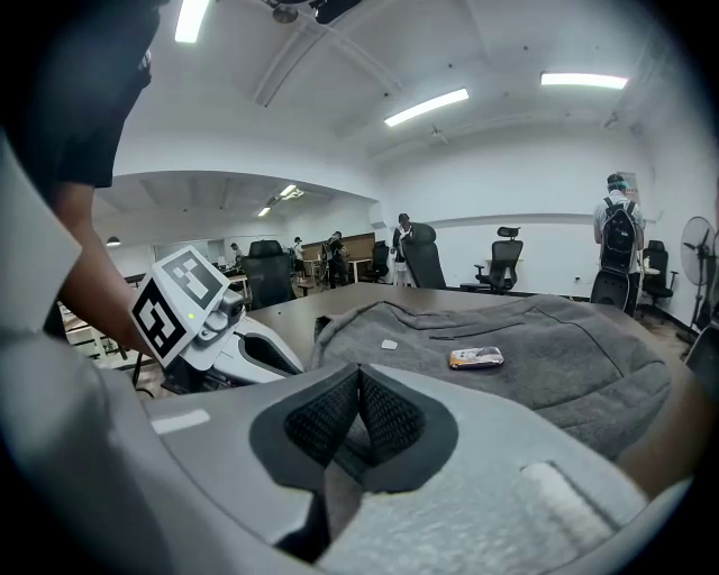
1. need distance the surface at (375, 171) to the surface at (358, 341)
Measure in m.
4.300 m
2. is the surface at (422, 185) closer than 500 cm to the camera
Yes
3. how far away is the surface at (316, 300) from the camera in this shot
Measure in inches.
27.4 in
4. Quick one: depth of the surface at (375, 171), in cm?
359.6 cm
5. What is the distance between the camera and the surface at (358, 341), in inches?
10.1 in
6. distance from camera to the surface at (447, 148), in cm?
258.3 cm
